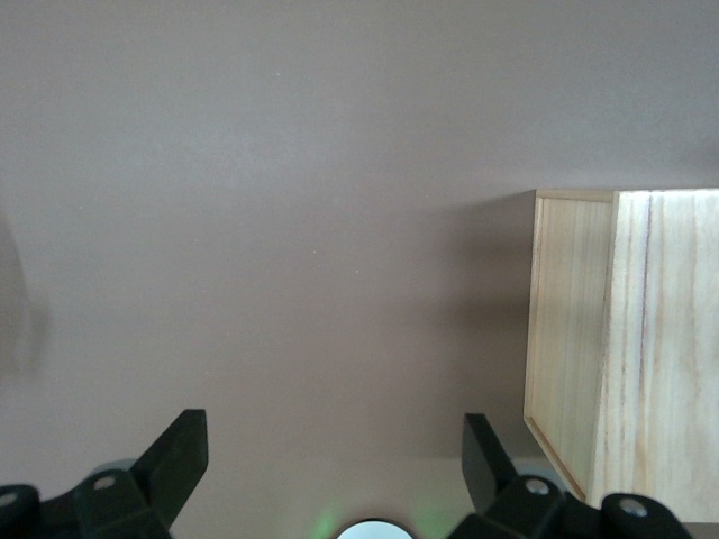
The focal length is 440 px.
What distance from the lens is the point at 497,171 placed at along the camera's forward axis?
59.4cm

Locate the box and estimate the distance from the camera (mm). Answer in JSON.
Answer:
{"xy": [612, 338], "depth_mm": 413}

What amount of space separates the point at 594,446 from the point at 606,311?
0.461ft

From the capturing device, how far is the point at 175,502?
0.13 meters

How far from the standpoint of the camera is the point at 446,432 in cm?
67.0

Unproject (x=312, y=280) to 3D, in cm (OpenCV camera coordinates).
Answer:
(-7.2, 0.8, 63.0)

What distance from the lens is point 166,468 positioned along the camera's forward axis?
12.1cm

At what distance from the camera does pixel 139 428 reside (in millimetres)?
684

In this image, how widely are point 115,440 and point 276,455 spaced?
10.26 inches

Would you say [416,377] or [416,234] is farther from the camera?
[416,377]

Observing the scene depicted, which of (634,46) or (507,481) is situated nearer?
(507,481)

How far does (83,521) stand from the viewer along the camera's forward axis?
0.323 feet

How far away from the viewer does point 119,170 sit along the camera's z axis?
1.994 feet

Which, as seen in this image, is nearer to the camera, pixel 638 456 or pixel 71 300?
pixel 638 456

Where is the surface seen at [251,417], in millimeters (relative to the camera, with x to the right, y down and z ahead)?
(-174, 222, 675)

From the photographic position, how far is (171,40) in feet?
1.88

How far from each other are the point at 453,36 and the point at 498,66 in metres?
0.07

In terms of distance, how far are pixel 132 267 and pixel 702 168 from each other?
81.2 cm
